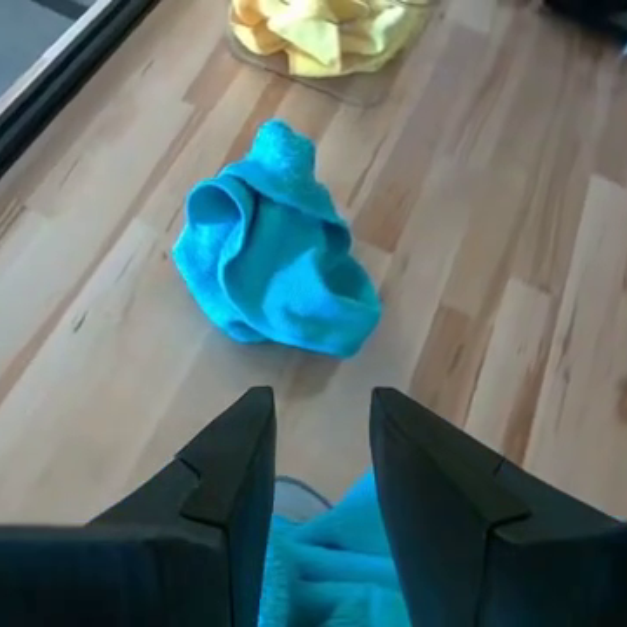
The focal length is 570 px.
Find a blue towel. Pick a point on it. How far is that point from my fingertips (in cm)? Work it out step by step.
Where the fingertips would meet: pixel (329, 417), depth: about 11.0 cm
Blue towel: pixel (270, 270), depth: about 34.1 cm
Ahead = object depth - fingertip depth = 34.1 - 11.0 = 23.1 cm
Right of the fingertips: about -1.4 cm
Down from the fingertips: about -4.8 cm
Total distance = sqrt(ahead^2 + right^2 + down^2) = sqrt(23.1^2 + (-1.4)^2 + (-4.8)^2) = 23.6 cm
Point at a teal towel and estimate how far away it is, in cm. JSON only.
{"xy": [330, 577], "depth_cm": 23.6}
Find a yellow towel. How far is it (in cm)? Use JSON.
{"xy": [337, 35], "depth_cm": 43.2}
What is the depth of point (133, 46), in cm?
47.1
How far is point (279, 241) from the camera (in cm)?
34.6
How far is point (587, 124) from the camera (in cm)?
52.1
